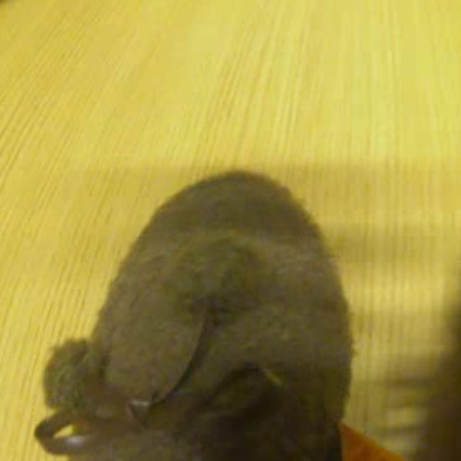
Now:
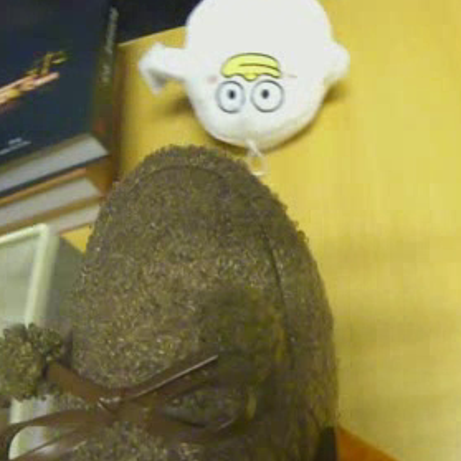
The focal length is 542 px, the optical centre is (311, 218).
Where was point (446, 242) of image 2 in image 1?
[377, 98]
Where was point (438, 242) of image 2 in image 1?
[365, 96]
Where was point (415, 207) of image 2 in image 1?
[343, 53]
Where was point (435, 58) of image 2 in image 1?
out of view
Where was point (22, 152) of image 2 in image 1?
out of view
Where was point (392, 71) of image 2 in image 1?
out of view
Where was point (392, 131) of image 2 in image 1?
out of view
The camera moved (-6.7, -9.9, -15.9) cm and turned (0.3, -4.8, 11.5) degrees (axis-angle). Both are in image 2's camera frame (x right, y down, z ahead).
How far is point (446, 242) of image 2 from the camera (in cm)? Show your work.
Match in image 1: (377, 98)
Lens distortion: too large to triangulate
Depth ~ 42.6 cm
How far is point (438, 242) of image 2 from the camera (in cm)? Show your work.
Match in image 1: (365, 96)
Lens distortion: too large to triangulate
Depth ~ 42.7 cm
